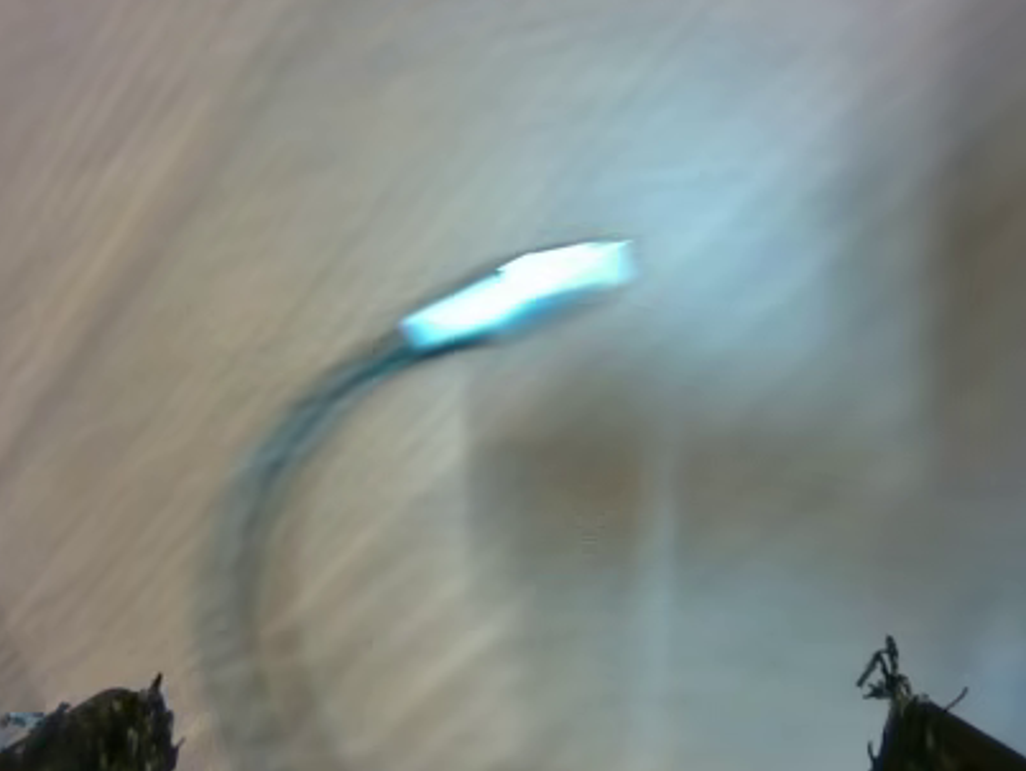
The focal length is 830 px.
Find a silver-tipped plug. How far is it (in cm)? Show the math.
Position in the image: (555, 279)
Endpoints: (407, 341), (632, 244)
Span in pixels = √((632 − 407)² + (341 − 244)²) = 245 px
Actual span ≈ 4.7 cm
Depth = focal length × actual span ÷ span in pixels = 830 × 4.7 ÷ 245 = 15.9 cm
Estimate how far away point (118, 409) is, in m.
0.191
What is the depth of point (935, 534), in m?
0.133
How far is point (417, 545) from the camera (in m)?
0.169
